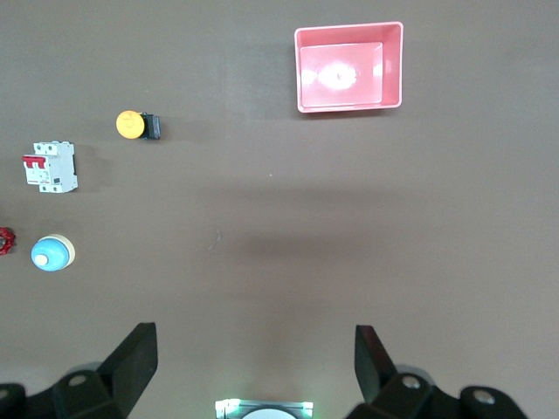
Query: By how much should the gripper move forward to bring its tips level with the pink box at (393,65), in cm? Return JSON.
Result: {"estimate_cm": 34.3}
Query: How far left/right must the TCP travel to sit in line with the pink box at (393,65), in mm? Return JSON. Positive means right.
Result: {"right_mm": 173}
